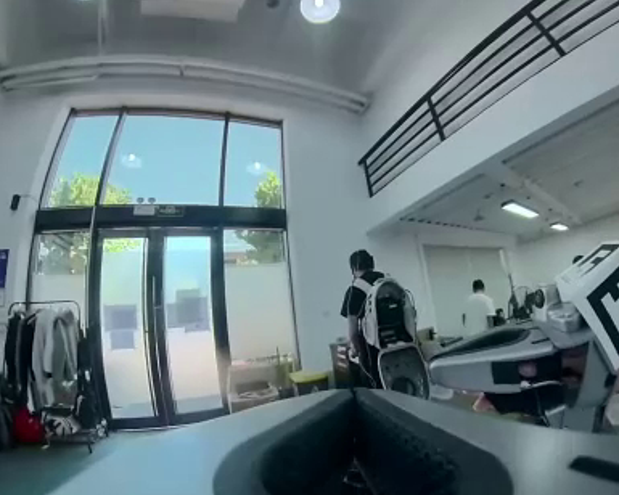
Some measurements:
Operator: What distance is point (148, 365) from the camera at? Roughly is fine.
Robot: about 3.0 metres
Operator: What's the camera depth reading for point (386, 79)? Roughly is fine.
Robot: about 4.2 metres
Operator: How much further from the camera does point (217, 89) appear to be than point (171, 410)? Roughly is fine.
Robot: about 1.3 metres
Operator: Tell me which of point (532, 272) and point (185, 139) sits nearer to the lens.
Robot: point (185, 139)
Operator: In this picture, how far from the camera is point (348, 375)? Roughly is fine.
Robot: about 2.7 metres
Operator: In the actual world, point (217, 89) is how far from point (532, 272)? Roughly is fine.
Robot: about 8.9 metres
